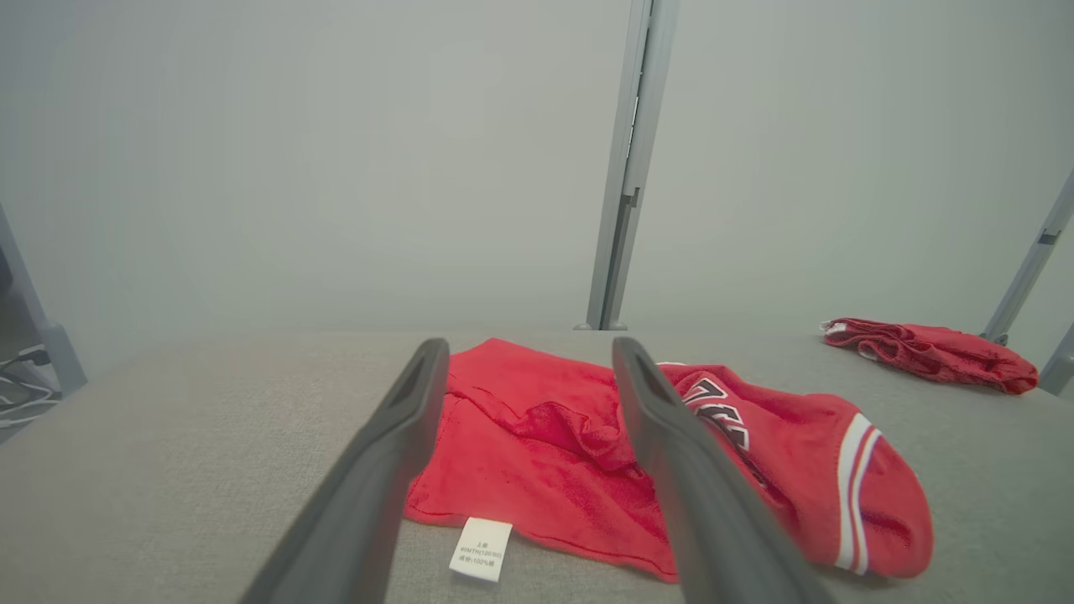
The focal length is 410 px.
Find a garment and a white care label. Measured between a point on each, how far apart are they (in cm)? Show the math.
Garment: at (945, 355), depth ≈ 41.6 cm
White care label: at (482, 539), depth ≈ 21.5 cm
Difference across the image ≈ 46.8 cm
Depth difference = 41.6 - 21.5 = 20.1 cm
Straight-line distance = √(difference across the image² + depth difference²) = √(46.8² + 20.1²) = 50.9 cm
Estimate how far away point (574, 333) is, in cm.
49.2
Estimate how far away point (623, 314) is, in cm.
82.4
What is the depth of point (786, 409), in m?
0.254
